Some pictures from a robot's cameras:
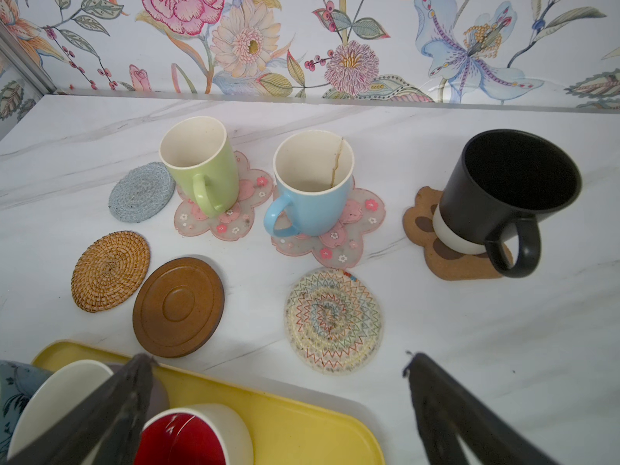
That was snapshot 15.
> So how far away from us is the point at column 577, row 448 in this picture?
255 mm
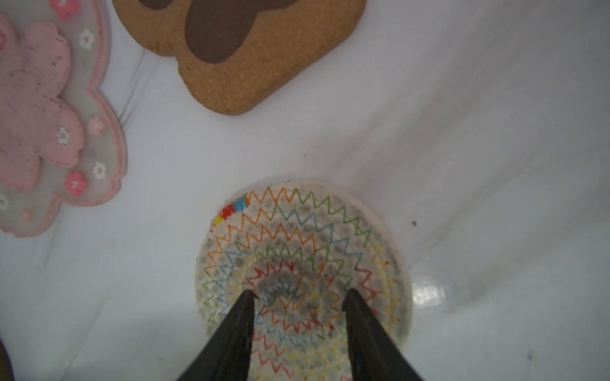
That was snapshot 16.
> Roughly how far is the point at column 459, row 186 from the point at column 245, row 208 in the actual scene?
93 mm
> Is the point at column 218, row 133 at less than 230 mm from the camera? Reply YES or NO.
YES
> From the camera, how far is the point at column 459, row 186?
87 mm
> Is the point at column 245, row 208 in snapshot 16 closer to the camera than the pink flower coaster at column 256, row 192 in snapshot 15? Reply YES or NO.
YES
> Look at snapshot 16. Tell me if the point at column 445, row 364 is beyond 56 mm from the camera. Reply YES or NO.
YES
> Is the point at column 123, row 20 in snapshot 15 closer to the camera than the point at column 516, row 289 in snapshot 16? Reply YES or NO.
NO
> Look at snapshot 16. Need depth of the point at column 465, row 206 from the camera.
87 mm
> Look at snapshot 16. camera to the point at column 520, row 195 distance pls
83 mm
